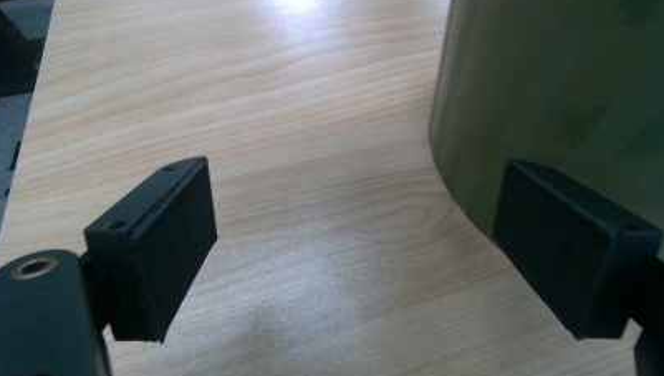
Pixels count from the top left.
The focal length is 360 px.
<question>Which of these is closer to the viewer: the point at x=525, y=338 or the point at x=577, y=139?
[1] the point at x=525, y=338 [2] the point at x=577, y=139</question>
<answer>[2] the point at x=577, y=139</answer>
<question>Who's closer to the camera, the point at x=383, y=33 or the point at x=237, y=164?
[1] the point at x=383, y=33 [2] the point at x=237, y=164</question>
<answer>[2] the point at x=237, y=164</answer>
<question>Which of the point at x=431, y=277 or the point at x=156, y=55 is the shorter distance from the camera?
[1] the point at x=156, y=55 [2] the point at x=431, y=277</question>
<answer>[2] the point at x=431, y=277</answer>
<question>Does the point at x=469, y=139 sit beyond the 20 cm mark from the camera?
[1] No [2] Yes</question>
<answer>[1] No</answer>
